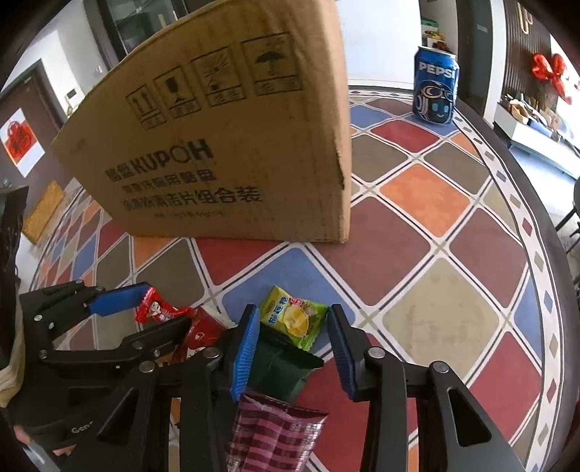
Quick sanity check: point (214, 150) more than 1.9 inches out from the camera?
yes
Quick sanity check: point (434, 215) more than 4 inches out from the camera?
yes
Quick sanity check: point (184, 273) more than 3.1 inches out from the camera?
yes
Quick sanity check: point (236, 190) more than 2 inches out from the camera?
yes
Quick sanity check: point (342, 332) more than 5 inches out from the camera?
no
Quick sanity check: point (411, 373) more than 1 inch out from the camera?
yes
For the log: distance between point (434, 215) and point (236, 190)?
5.8 inches
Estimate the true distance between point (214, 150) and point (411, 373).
4.9 inches
